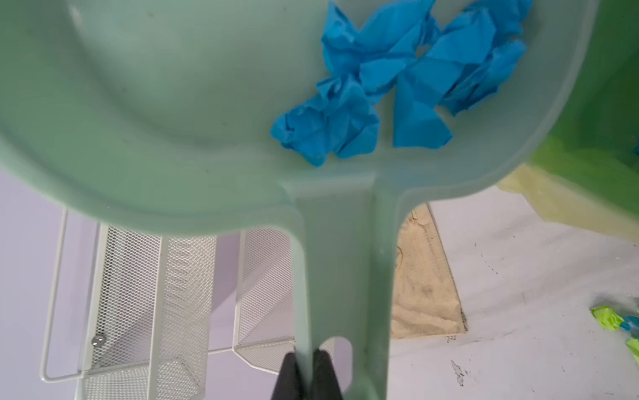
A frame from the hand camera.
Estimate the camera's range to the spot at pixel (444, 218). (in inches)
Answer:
It's about 16.4 in away.
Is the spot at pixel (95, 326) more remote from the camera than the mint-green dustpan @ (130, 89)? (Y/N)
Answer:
Y.
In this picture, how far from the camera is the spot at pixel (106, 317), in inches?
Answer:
The camera is 12.0 in from the spot at pixel (106, 317).
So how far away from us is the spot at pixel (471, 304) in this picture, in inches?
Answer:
I'd estimate 14.7 in.
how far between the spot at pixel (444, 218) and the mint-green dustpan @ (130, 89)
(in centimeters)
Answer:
Just about 41.5 cm.
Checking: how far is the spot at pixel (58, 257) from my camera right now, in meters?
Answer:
About 0.285 m.
